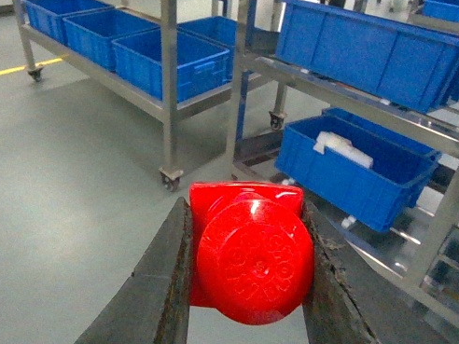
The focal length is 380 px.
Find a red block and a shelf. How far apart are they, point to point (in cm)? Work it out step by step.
Red block: at (251, 254), depth ~ 7.7 cm
Shelf: at (170, 36), depth ~ 124.8 cm
Difference in the image plane ~ 36.2 cm
Depth difference = 124.8 - 7.7 = 117.1 cm
Distance = sqrt(difference in the image plane**2 + depth difference**2) = sqrt(36.2**2 + 117.1**2) = 122.6 cm
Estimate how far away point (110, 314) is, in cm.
6.3
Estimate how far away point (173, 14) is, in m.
1.216
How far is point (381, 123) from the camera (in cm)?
86.2
